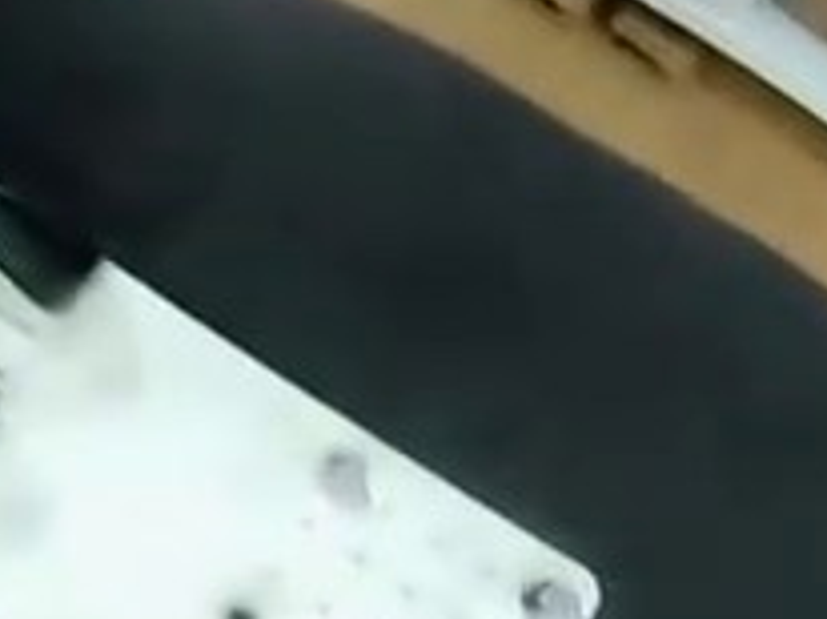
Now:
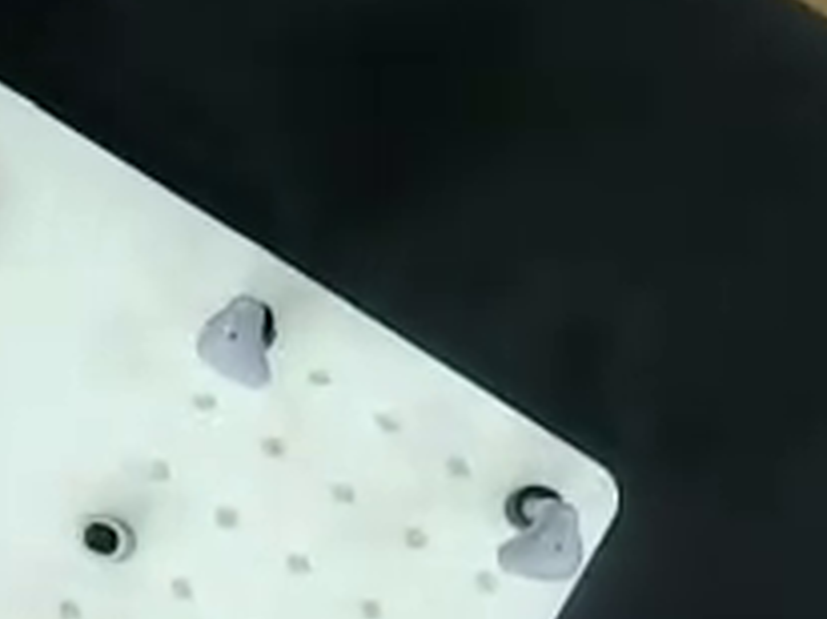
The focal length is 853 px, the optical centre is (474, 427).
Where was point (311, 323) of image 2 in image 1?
[380, 468]
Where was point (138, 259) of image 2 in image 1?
[253, 421]
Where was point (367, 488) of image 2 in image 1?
[423, 587]
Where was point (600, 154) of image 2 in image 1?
[575, 348]
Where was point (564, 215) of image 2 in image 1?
[551, 393]
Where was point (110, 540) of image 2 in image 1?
out of view
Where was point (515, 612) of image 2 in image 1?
out of view
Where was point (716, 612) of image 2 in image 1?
out of view
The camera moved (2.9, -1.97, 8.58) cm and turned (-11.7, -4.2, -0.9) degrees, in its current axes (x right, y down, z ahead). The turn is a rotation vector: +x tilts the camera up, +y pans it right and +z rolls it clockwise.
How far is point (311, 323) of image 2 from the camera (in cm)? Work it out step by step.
Match in image 1: (380, 468)
Lens distortion: small
Without the rotation = (380, 468) rotated by (11.7, 4.2, 0.9) degrees = (443, 292)
Disparity in x = 443 − 311 = 132 px
Pixels from centre = 443 − 474 = -31 px
Depth = (focal length × move right − pixels from centre × move ahead) ÷ disparity = (853 × 2.9 − (-31) × 8.58) ÷ 132 = (2473.7 − (-265.98)) ÷ 132 = 2739.68 ÷ 132 = 20.8 cm
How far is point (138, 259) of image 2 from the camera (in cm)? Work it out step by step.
Match in image 1: (253, 421)
Lens distortion: too large to triangulate
Estimated depth ≈ 19.7 cm
